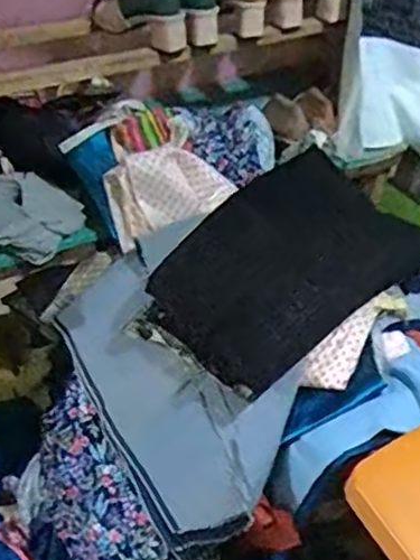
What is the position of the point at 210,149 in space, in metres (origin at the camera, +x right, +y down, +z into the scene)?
(-0.001, -0.224, 1.235)

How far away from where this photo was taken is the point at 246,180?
4.194 ft

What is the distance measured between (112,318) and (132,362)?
8.5 cm

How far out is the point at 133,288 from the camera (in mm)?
1177

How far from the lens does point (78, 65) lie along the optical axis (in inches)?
47.98

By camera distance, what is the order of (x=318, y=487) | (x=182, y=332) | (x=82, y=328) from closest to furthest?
(x=318, y=487), (x=182, y=332), (x=82, y=328)

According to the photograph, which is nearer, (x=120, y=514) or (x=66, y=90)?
(x=120, y=514)

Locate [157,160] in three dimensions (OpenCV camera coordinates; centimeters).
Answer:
(-8.8, -19.6, 118.2)

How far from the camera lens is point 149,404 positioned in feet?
3.75

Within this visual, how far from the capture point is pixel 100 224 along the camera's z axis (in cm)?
122.3

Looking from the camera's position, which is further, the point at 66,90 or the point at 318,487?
the point at 66,90

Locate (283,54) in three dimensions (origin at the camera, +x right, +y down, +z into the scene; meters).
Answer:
(0.168, -0.513, 1.657)

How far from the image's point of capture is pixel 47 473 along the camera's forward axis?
1270 mm

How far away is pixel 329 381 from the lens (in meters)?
1.04

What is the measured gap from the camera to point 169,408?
1.12 metres

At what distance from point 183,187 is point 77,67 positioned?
0.27 metres

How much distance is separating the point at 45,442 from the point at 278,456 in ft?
1.52

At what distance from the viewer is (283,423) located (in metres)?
1.05

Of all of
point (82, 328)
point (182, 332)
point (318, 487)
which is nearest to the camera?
point (318, 487)

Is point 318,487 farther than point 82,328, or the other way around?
point 82,328

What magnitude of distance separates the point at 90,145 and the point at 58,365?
1.370 feet

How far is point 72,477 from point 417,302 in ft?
2.19

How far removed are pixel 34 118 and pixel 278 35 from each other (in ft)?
1.62
